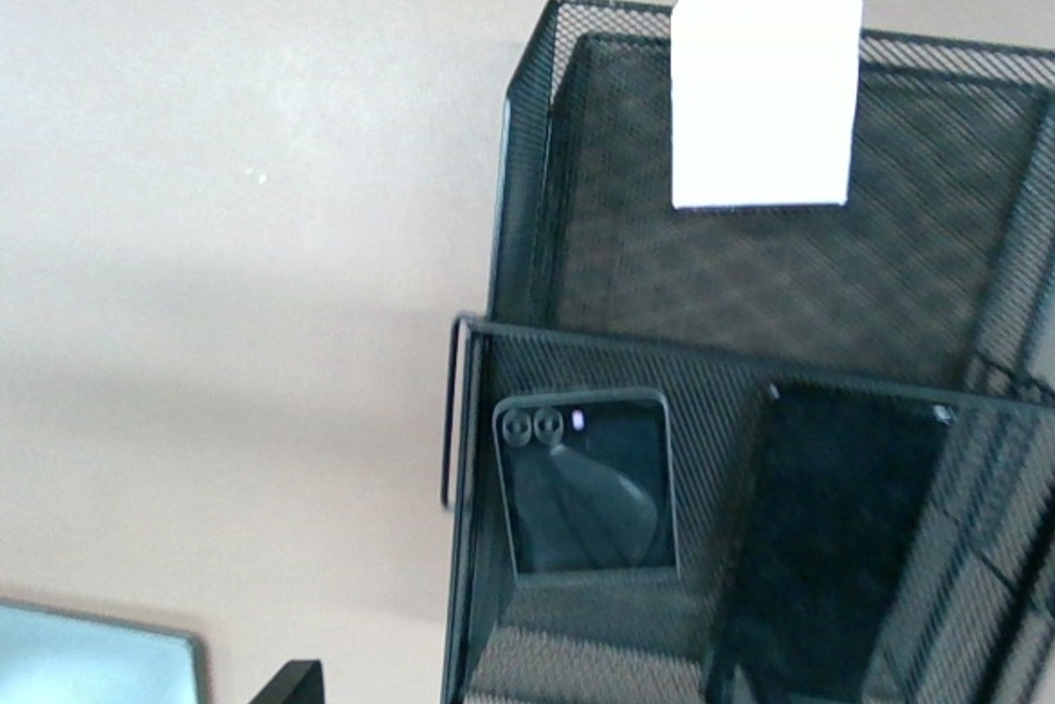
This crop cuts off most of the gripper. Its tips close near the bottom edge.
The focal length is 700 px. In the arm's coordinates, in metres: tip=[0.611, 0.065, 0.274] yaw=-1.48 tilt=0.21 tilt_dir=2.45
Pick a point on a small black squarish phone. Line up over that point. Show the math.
Small black squarish phone: at (587, 470)
Going straight down, the gripper lands at: (603, 477)
Offset right in the image ~ -0.007 m
Offset up in the image ~ 0.004 m
Image right, in the arm's axes = (cos(yaw), sin(yaw)) = (cos(-1.48), sin(-1.48)) = (0.091, -0.996)
Image up, in the arm's axes = (-sin(yaw), cos(yaw)) = (0.996, 0.091)
Move = offset right * image right + offset up * image up = -0.007 * (0.091, -0.996) + 0.004 * (0.996, 0.091) = (0.003, 0.007) m
Target = tip + move = (0.611, 0.065) + (0.003, 0.007) = (0.614, 0.072) m
Length of the move = sqrt(0.003**2 + 0.007**2) = 0.008 m
Already lined up (within 0.02 m)? 0.008 < 0.02, so yes
